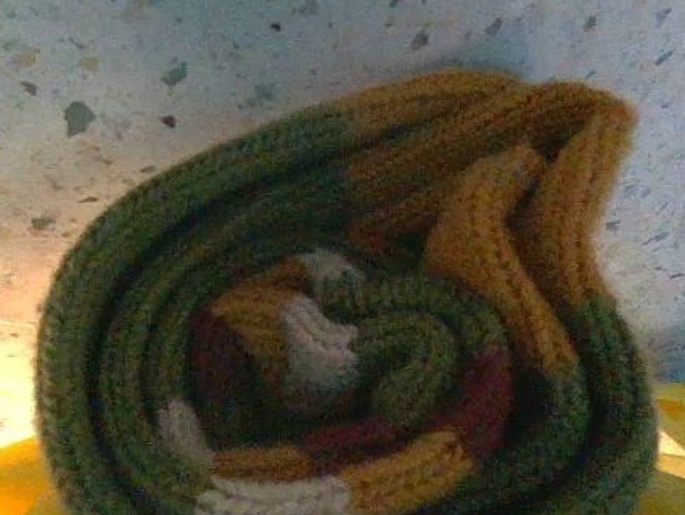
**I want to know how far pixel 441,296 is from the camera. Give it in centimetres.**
7.3

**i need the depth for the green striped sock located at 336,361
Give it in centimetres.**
7.2

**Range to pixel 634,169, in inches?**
4.2

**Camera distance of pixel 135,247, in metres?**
0.070

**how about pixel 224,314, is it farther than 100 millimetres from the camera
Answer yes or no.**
No.

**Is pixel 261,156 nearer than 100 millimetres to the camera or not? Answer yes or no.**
Yes.

